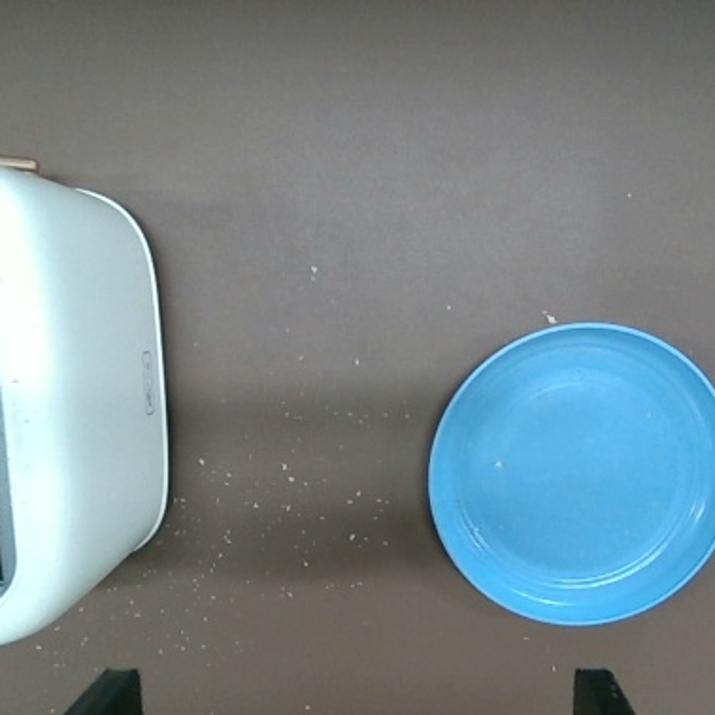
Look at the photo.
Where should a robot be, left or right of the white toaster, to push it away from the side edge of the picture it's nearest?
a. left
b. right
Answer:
a
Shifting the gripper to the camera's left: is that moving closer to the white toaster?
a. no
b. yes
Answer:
b
